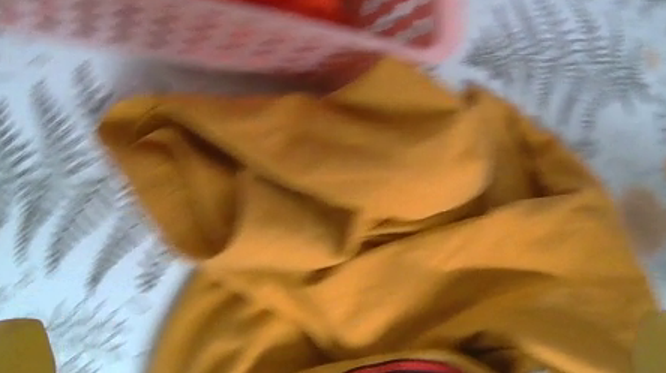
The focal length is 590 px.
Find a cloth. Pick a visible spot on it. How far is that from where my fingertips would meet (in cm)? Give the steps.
Where the fingertips would meet: pixel (341, 341), depth ≈ 9.4 cm
Cloth: pixel (420, 270), depth ≈ 24.6 cm
Forward = object depth - fingertip depth = 24.6 - 9.4 = 15.2 cm
Right of the fingertips ≈ 3.6 cm
Down from the fingertips ≈ 2.6 cm
Distance = √(forward² + right² + down²) = √(15.2² + 3.6² + 2.6²) = 15.8 cm
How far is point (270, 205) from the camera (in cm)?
21.7
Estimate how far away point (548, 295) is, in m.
0.26
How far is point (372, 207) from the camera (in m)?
0.22
